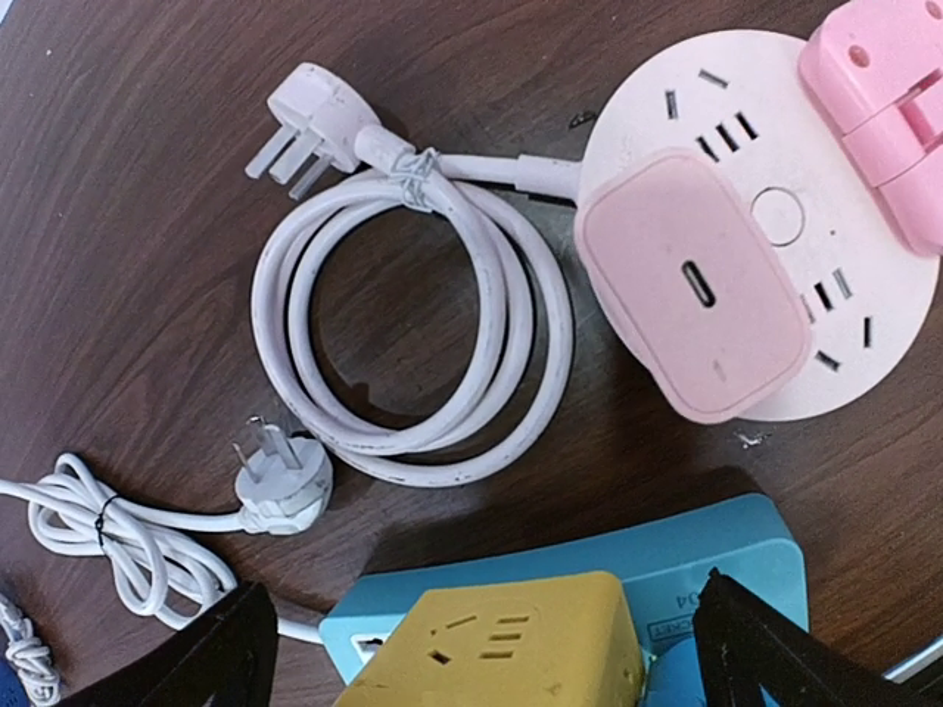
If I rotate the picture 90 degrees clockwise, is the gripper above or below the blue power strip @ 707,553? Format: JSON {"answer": "above"}
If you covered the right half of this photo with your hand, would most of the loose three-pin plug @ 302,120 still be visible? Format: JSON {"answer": "yes"}
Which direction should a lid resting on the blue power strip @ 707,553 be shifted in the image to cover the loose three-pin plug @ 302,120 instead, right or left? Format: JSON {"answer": "left"}
